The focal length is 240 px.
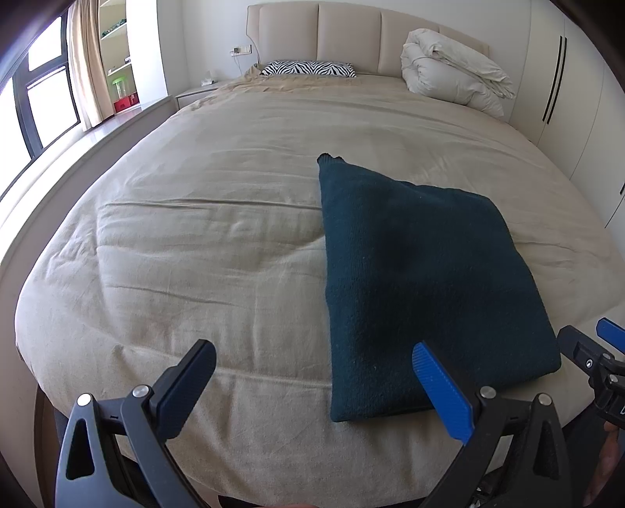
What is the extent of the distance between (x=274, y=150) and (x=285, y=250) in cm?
24.3

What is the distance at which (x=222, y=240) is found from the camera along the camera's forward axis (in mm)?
257

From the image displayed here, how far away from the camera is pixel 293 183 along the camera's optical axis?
1.071 feet

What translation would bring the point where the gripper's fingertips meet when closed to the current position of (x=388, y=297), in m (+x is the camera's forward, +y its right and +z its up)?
(0.034, 0.053, 0.015)

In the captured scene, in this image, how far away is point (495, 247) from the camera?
196mm

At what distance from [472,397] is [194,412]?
188mm

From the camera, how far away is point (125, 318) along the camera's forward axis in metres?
0.190

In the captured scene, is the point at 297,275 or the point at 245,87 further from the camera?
the point at 245,87

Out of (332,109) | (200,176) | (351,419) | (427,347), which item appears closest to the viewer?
(427,347)

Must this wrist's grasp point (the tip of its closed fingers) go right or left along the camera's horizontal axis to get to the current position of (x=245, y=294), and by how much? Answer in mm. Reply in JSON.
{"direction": "left", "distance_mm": 64}

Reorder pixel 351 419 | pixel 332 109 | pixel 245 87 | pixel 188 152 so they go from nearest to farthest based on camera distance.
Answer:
1. pixel 351 419
2. pixel 188 152
3. pixel 332 109
4. pixel 245 87

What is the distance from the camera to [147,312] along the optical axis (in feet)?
0.647

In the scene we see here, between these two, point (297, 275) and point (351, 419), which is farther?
point (297, 275)

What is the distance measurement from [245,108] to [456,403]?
803 mm

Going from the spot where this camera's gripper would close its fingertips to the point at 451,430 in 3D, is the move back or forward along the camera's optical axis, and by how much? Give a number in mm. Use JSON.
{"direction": "back", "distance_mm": 70}

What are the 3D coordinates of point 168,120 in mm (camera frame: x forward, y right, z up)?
(596, -503, 514)

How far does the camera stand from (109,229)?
26.8cm

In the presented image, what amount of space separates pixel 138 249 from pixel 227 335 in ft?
0.587

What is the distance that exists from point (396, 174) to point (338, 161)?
115 millimetres

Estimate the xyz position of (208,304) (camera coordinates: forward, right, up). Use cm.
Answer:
(20.9, -9.9, -3.4)

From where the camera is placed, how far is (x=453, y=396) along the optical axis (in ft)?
0.219

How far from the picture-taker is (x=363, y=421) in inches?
6.00

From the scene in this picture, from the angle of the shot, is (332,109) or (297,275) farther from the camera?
(332,109)

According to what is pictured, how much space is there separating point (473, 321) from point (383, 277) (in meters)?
0.084

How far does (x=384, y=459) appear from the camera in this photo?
0.132 metres

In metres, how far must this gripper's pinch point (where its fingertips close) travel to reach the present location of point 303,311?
0.079

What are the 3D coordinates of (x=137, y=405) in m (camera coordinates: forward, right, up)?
(0.053, -0.058, -0.045)
